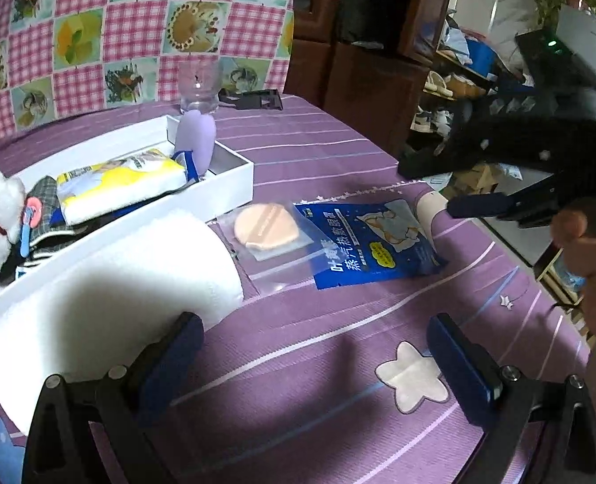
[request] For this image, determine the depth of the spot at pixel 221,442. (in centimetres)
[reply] 10.4 cm.
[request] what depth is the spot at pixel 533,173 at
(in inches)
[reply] 39.4 in.
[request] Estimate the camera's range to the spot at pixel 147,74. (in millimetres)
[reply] 412 mm.
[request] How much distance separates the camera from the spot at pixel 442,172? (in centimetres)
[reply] 14.1 cm.
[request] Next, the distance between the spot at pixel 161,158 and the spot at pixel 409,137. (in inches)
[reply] 43.6 in.
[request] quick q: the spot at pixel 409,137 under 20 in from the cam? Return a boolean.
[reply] False
